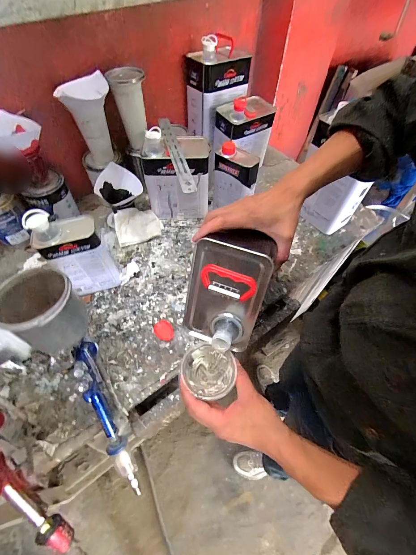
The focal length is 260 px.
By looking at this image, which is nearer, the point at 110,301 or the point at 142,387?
the point at 142,387

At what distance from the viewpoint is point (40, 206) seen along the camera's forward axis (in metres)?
0.639

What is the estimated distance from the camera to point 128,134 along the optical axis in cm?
68.3

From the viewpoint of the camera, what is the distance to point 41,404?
477 mm

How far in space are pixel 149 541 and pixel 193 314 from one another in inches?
44.16

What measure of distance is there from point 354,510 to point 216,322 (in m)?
0.250

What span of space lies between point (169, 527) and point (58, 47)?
60.37 inches

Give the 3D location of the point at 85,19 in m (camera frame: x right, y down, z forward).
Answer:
(-0.265, -0.559, 0.554)

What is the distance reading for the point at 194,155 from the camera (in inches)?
24.24

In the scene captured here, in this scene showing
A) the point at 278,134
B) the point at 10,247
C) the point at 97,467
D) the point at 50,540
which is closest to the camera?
the point at 50,540

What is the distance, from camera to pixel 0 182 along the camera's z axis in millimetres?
583

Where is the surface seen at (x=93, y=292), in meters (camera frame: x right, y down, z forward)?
(-0.271, 0.034, 0.604)

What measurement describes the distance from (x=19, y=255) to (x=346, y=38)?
1.203 m

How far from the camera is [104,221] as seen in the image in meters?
0.742

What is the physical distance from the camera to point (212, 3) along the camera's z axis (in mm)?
688

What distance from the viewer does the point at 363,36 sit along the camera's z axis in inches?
33.85

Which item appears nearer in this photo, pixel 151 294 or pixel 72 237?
pixel 72 237

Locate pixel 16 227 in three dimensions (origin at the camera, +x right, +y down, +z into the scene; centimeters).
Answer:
(-47.6, -12.4, 63.6)

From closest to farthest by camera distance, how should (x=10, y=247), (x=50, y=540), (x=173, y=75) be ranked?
1. (x=50, y=540)
2. (x=10, y=247)
3. (x=173, y=75)

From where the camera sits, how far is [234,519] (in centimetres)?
101.2

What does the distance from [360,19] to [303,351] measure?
1048 millimetres

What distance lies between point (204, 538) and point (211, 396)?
104.8 centimetres
